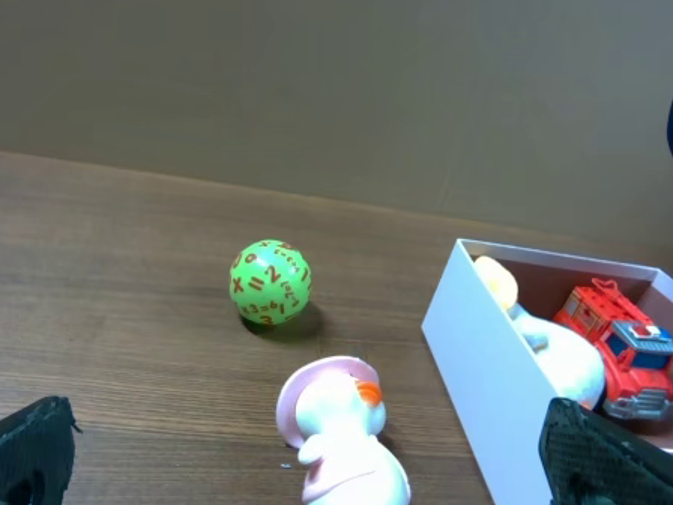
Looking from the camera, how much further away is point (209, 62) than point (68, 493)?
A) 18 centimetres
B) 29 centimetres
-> B) 29 centimetres
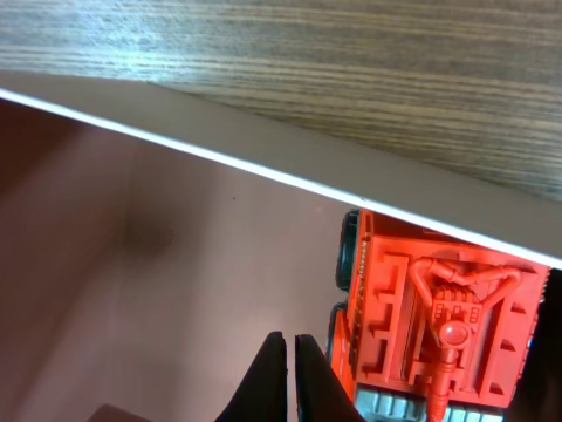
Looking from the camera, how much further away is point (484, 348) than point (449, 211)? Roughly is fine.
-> 2 centimetres
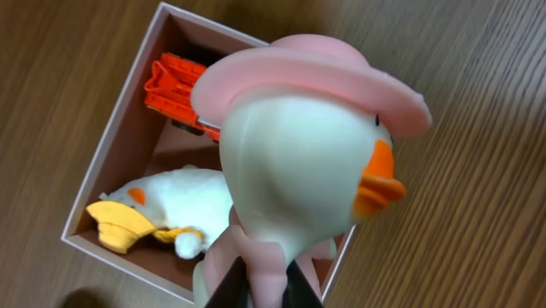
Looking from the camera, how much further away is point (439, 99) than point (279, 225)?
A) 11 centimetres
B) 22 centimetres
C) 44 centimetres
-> B) 22 centimetres
